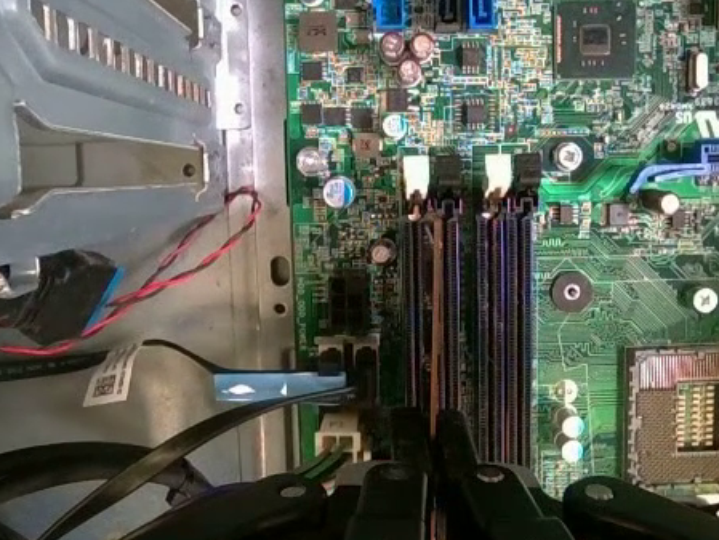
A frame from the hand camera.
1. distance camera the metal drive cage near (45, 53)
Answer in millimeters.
83 millimeters.
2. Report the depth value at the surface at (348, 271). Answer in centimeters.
18 centimeters.
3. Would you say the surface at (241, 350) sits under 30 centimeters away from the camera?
Yes.
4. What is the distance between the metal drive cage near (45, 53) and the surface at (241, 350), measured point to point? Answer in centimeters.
13 centimeters.
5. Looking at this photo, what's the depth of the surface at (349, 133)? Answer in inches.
7 inches.
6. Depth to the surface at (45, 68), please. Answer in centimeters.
8 centimeters.
